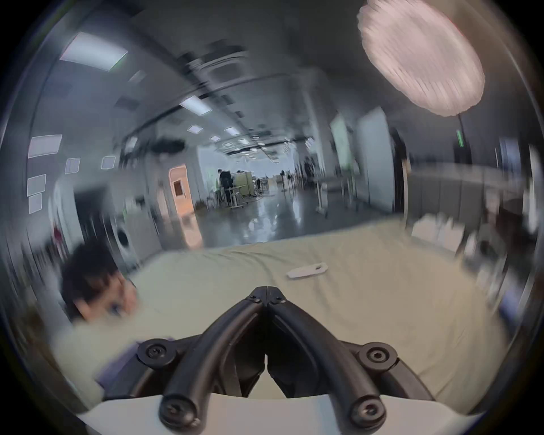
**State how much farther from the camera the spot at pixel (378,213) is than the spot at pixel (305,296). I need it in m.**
about 2.24 meters

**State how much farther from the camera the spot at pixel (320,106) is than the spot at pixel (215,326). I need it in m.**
about 4.60 meters

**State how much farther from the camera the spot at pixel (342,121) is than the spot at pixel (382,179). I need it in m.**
about 0.74 meters

